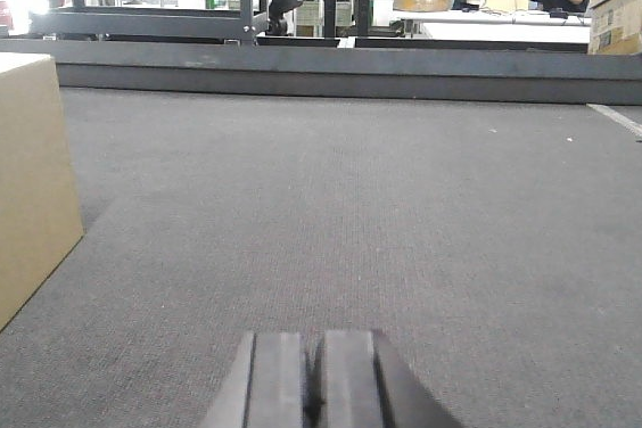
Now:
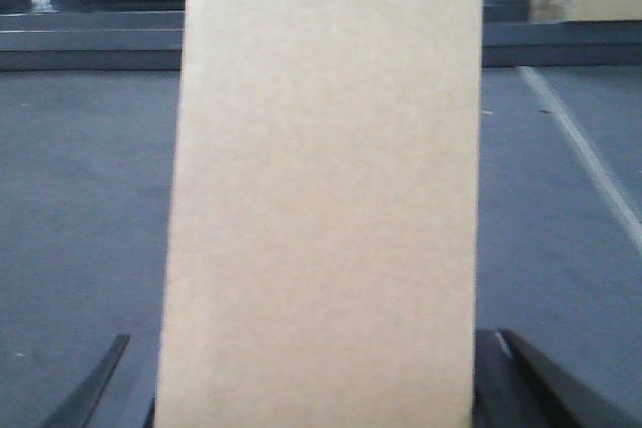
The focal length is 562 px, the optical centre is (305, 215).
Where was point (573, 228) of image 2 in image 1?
out of view
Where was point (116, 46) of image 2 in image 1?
[126, 61]
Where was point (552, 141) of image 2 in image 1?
out of view
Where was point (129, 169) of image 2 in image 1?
[127, 172]
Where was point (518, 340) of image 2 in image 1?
on the gripper
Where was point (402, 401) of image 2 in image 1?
out of view
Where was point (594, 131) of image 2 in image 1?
out of view
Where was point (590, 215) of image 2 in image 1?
out of view
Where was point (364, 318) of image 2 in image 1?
out of view
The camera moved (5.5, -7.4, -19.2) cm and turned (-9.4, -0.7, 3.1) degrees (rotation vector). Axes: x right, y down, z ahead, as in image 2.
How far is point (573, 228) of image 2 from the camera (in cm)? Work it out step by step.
Same point in image 1: out of view, so can't triangulate
Depth by eye ≈ 64.3 cm
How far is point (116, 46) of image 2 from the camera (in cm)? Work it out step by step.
Same point in image 1: (126, 61)
Lens distortion: small
Corrected for the turn = (126, 61) rotated by (9.4, 0.7, -3.1) degrees = (112, -32)
Shift in y = -32 − 46 = -78 px
Pixels from centre = -32 − 215 = -247 px
Depth = (focal length × move down − pixels from centre × move ahead) ÷ shift = (562 × (-7.4) − (-247) × (-19.2)) ÷ (-78) = (-4158.8 − 4742.4) ÷ (-78) = -8901.2 ÷ (-78) = 114.1 cm
